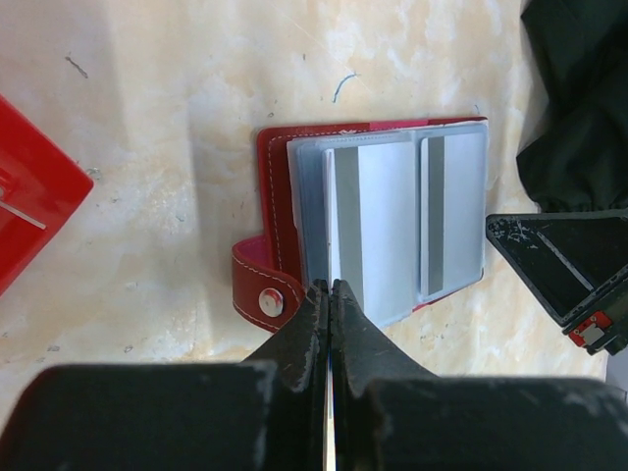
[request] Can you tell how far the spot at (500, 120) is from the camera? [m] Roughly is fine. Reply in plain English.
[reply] The spot at (500, 120) sits 0.27 m from the camera.
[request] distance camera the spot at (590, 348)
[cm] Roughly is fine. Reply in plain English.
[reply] The distance from the camera to the spot at (590, 348) is 20 cm.
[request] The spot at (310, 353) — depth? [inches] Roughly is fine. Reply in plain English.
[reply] Relative to the camera, the spot at (310, 353) sits at a depth of 3 in.
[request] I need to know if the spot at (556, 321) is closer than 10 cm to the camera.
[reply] No.
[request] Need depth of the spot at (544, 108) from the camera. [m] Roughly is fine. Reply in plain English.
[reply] The camera sees the spot at (544, 108) at a depth of 0.30 m.
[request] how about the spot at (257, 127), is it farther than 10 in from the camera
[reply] No.
